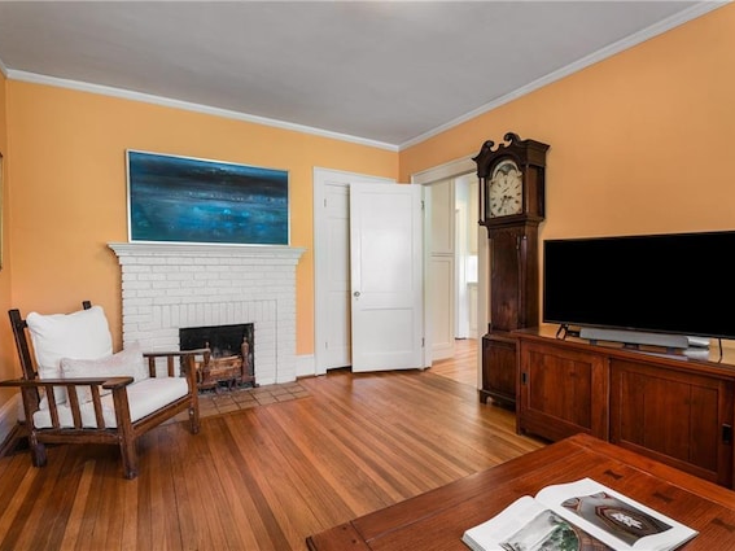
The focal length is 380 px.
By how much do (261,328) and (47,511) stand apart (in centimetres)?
210

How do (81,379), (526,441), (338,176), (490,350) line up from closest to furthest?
(81,379) → (526,441) → (490,350) → (338,176)

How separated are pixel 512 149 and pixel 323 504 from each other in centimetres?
274

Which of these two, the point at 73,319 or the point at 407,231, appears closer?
the point at 73,319

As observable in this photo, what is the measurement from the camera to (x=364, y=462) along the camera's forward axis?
2.29 m

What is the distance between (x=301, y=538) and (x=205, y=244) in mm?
2535

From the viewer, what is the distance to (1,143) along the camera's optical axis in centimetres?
265

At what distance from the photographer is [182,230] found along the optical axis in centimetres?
332

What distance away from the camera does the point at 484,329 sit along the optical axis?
11.8 ft

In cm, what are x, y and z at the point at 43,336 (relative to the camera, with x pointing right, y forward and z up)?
(-193, 219, -36)

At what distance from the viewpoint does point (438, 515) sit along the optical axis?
107cm

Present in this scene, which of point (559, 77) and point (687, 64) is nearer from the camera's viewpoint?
point (687, 64)

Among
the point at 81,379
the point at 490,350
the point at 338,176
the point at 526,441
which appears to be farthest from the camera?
the point at 338,176

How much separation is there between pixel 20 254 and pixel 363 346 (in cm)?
306

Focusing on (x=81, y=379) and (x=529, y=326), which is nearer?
(x=81, y=379)

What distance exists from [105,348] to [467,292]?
537 centimetres

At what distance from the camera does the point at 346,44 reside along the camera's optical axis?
250cm

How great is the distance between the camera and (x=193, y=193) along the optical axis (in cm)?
336

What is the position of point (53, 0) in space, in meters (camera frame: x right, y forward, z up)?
(-1.73, 2.03, 1.51)

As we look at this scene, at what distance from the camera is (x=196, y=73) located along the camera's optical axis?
283 cm

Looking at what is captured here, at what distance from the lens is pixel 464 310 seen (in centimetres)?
644

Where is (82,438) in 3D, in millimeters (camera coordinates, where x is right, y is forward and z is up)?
(-1607, 2086, -920)

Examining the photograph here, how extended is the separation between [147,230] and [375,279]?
2241 mm
